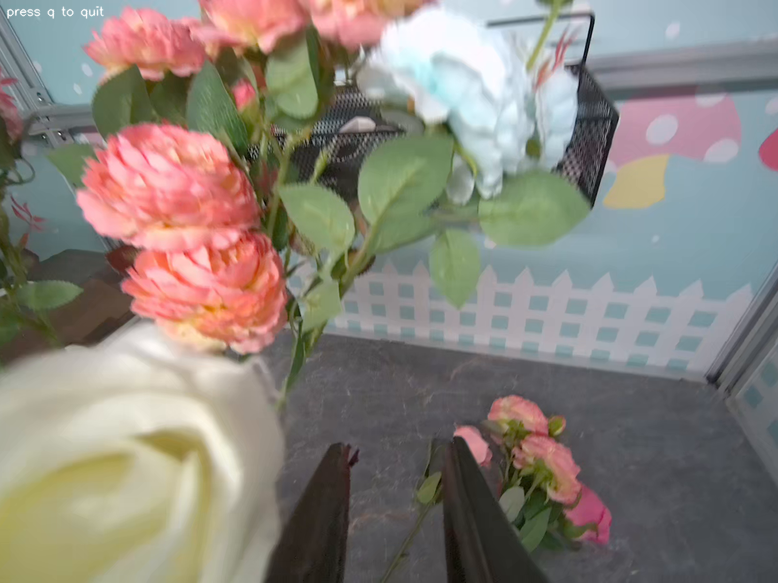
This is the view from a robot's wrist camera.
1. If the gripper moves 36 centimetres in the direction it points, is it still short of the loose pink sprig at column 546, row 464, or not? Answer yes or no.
No
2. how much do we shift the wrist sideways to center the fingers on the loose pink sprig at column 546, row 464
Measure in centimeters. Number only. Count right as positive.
+18.5
